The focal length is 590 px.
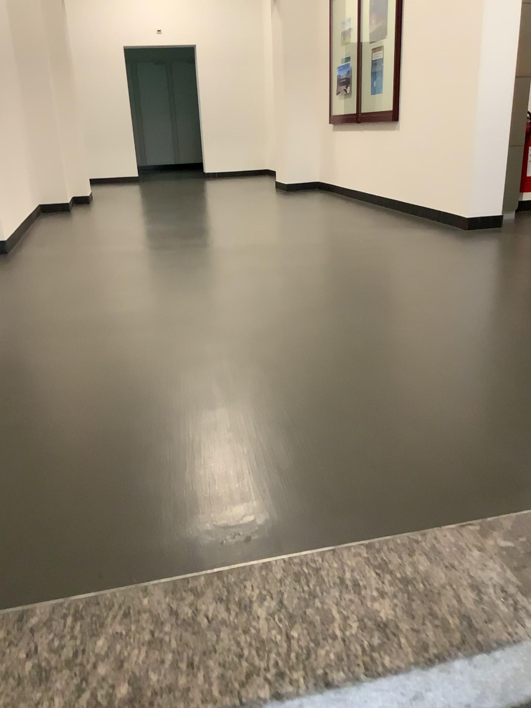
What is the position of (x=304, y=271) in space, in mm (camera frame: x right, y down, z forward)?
(238, -449, 3502)

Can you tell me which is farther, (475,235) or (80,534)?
(475,235)

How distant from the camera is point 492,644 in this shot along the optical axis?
989mm

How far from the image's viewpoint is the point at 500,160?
4.35 metres

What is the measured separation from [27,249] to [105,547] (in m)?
3.83

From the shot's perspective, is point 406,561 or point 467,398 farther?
point 467,398

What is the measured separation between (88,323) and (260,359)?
3.24ft

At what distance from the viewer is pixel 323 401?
6.13 ft

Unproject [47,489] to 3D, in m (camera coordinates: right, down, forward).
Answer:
(-0.54, 0.35, 1.45)

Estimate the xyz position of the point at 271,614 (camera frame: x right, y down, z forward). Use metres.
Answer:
(0.01, 0.48, 1.05)

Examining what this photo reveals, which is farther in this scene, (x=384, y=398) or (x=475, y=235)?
(x=475, y=235)

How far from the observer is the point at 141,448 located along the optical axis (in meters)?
1.62

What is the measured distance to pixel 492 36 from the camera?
161 inches

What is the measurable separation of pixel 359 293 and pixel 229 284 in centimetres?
74

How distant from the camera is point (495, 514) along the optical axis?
1.29 meters

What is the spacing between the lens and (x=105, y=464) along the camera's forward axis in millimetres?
1551

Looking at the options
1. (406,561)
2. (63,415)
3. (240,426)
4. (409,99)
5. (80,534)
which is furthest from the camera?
(409,99)

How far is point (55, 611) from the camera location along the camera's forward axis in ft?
3.53

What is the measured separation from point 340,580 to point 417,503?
12.3 inches

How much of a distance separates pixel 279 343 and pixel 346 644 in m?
1.50

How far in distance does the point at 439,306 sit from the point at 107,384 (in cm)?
156

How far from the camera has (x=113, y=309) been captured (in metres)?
2.95

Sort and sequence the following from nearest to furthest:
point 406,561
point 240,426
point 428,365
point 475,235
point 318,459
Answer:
point 406,561 → point 318,459 → point 240,426 → point 428,365 → point 475,235
